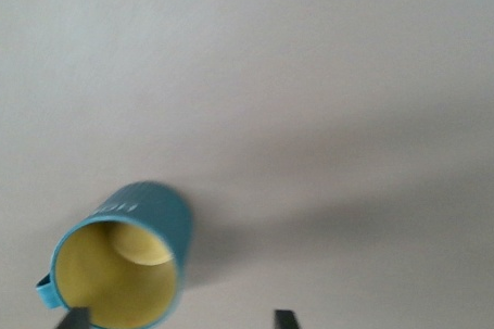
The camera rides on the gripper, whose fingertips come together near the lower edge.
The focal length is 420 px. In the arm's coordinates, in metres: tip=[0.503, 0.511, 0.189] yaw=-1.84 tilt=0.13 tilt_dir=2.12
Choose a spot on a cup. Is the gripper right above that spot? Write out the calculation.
Cup: at (117, 264)
Spot straight below the gripper: (217, 199)
Gap right in the image ≈ -0.081 m
Gap up in the image ≈ -0.051 m
Image right, in the arm's axes = (cos(yaw), sin(yaw)) = (cos(-1.84), sin(-1.84)) = (-0.266, -0.964)
Image up, in the arm's axes = (-sin(yaw), cos(yaw)) = (0.964, -0.266)
Move = gap right * image right + gap up * image up = -0.081 * (-0.266, -0.964) + (-0.051) * (0.964, -0.266) = (-0.028, 0.092) m
Target = tip + move = (0.503, 0.511) + (-0.028, 0.092) = (0.475, 0.603) m
Length of the move = sqrt((-0.028)^2 + 0.092^2) = 0.096 m
Lined up (within 0.02 m)? 0.096 >= 0.02, so no
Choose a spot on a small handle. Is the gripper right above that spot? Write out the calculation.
Small handle: at (45, 287)
Spot straight below the gripper: (217, 199)
Gap right in the image ≈ -0.117 m
Gap up in the image ≈ -0.046 m
Image right, in the arm's axes = (cos(yaw), sin(yaw)) = (cos(-1.84), sin(-1.84)) = (-0.266, -0.964)
Image up, in the arm's axes = (-sin(yaw), cos(yaw)) = (0.964, -0.266)
Move = gap right * image right + gap up * image up = -0.117 * (-0.266, -0.964) + (-0.046) * (0.964, -0.266) = (-0.013, 0.125) m
Target = tip + move = (0.503, 0.511) + (-0.013, 0.125) = (0.490, 0.636) m
Length of the move = sqrt((-0.013)^2 + 0.125^2) = 0.126 m
Lined up (within 0.02 m)? 0.126 >= 0.02, so no
